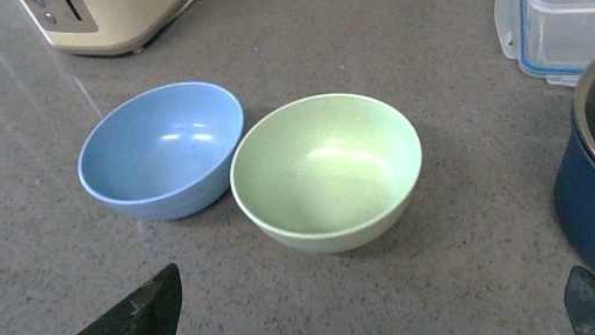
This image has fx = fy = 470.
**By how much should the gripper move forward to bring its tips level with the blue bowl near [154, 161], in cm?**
Close to 28.5 centimetres.

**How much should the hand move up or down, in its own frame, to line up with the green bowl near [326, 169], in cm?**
Move the gripper 11.9 centimetres down.

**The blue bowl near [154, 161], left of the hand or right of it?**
Looks like left.

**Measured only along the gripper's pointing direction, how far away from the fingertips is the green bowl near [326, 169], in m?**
Approximately 0.255 metres.

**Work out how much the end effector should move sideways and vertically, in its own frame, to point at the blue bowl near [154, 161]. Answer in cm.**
It's 16.0 centimetres left and 12.8 centimetres down in the gripper's frame.

